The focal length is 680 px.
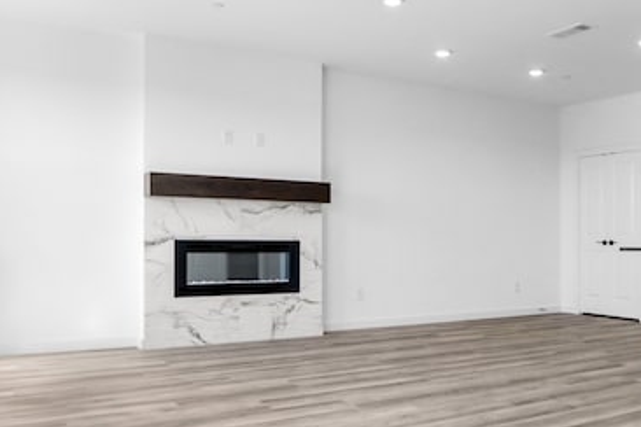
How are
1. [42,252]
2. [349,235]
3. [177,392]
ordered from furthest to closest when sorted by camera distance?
[349,235] → [42,252] → [177,392]

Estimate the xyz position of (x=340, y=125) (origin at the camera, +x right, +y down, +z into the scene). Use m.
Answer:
(0.24, -0.98, 7.54)

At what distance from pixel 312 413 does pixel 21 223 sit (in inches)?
140

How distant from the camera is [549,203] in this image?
8.93 metres

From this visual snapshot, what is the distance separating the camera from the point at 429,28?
589 cm

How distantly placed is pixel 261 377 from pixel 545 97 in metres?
5.49

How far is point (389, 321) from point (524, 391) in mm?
3460

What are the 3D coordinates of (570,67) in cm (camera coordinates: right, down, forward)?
(266, -156, 697)

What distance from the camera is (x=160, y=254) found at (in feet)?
21.0

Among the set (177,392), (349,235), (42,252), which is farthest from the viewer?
(349,235)

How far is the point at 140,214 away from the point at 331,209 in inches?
78.8

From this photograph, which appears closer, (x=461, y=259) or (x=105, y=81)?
(x=105, y=81)

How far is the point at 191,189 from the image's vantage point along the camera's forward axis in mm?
6392

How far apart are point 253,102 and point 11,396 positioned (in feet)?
11.5

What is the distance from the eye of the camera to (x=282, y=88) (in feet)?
23.1

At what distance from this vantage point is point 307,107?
7.17 m

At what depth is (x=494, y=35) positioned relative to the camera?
19.7 feet

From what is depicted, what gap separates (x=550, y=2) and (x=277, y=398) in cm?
355

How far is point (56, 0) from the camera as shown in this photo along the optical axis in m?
5.60

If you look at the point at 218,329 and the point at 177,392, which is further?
the point at 218,329

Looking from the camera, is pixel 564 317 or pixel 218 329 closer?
pixel 218 329

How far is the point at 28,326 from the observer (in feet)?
20.2

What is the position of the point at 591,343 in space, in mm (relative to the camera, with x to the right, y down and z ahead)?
(2571, 1243, 6203)
